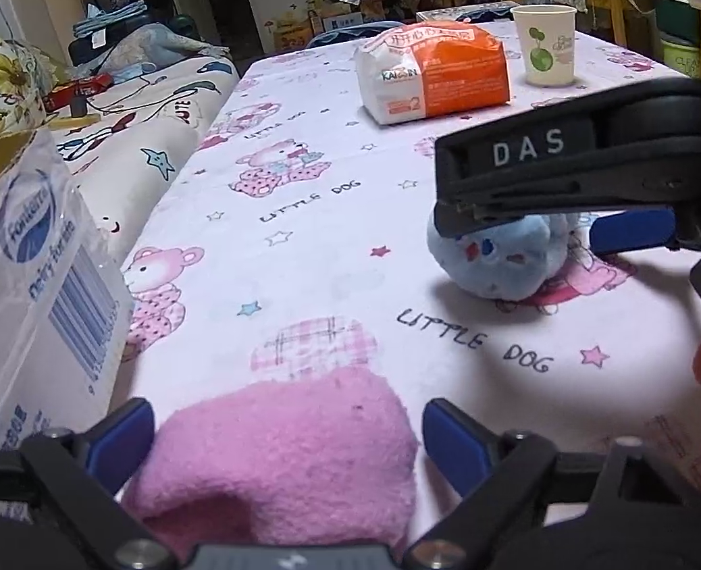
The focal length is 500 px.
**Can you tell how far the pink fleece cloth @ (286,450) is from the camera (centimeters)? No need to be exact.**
11 centimetres.

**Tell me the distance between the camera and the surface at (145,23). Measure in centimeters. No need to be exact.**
157 centimetres.

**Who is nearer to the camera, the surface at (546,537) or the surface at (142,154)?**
The surface at (546,537).

